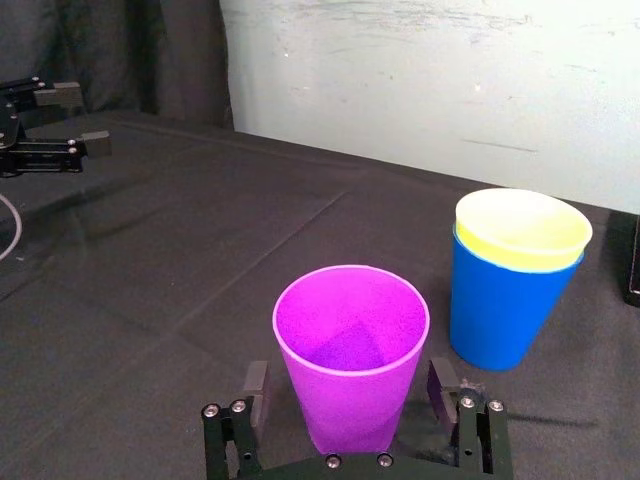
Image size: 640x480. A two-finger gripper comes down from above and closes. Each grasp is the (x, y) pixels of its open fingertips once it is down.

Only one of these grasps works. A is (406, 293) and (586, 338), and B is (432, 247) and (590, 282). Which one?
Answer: B

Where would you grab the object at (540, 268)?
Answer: [[430, 243], [597, 285]]

